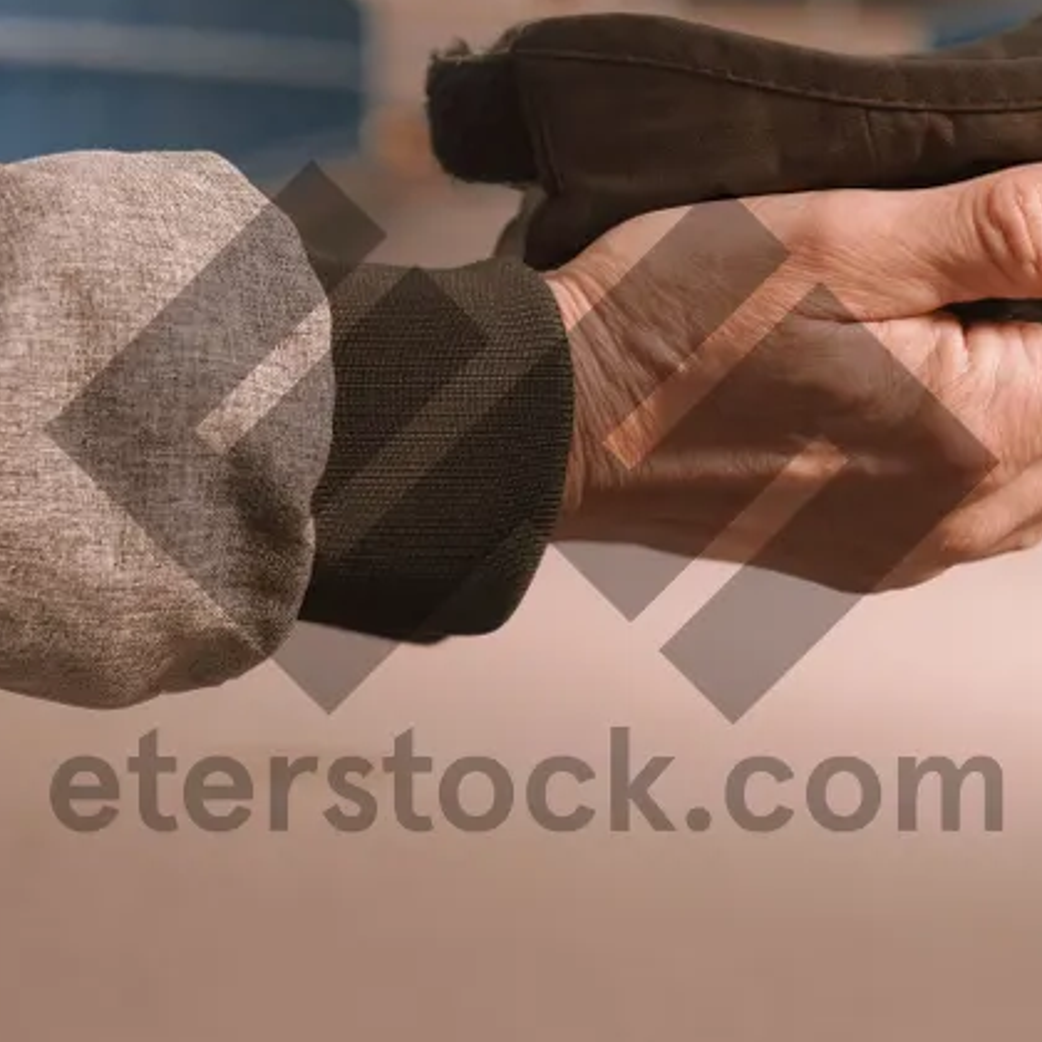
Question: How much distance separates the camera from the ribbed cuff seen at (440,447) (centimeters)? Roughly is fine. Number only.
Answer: 72

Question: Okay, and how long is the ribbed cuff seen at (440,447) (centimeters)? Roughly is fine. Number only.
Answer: 8

